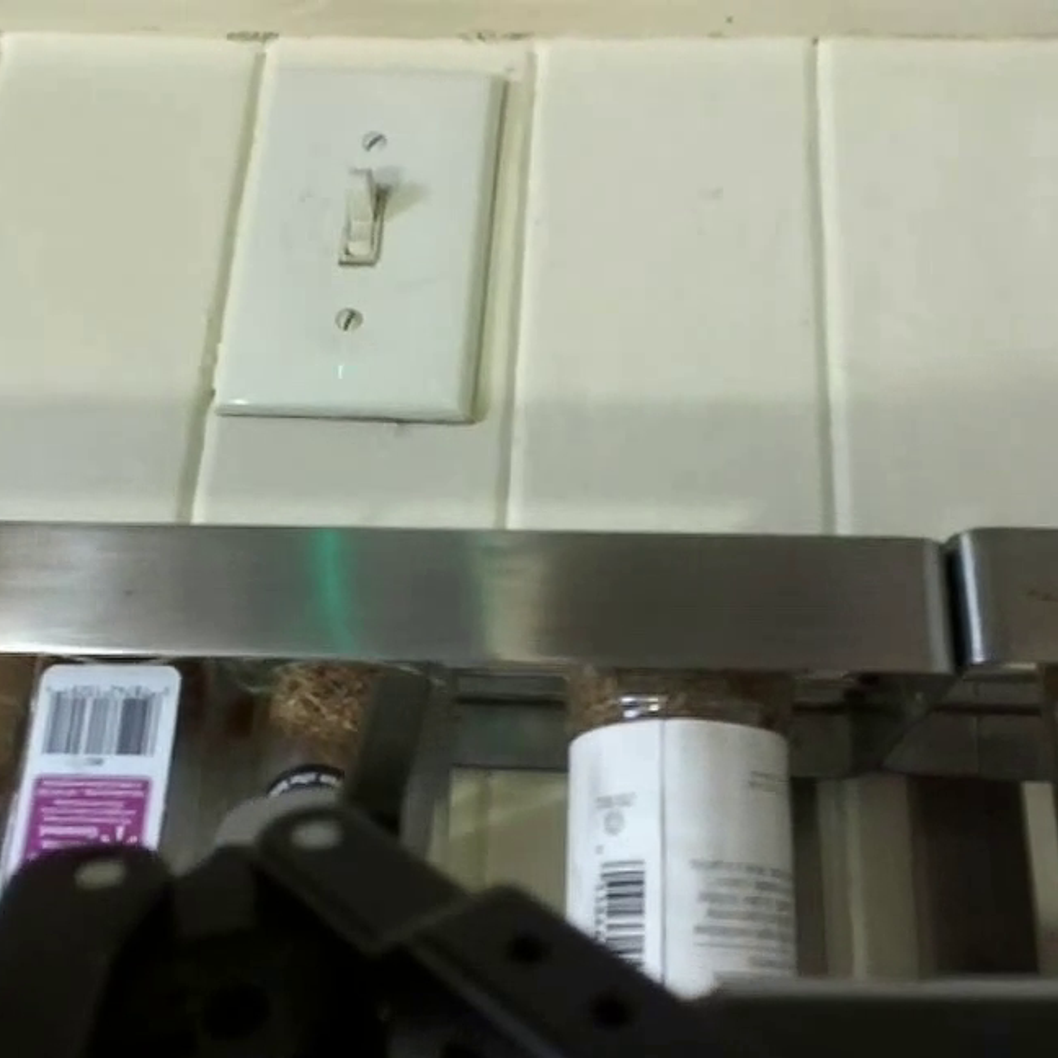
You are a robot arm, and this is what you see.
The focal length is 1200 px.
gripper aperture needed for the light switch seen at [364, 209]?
7.1 centimetres.
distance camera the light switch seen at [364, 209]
33.5 centimetres.
